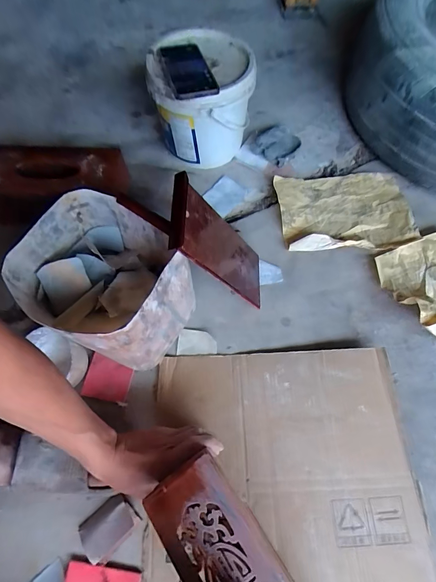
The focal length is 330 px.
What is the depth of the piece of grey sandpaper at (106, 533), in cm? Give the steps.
Edges: (131, 504), (83, 552)
Physical span ≈ 9.7 cm
Span in the image = sqrt((131 - 83)^2 + (552 - 504)^2) = 68 px
Distance from the camera = focal length * physical span / span in the image = 330 * 9.7 / 68 = 47.1 cm
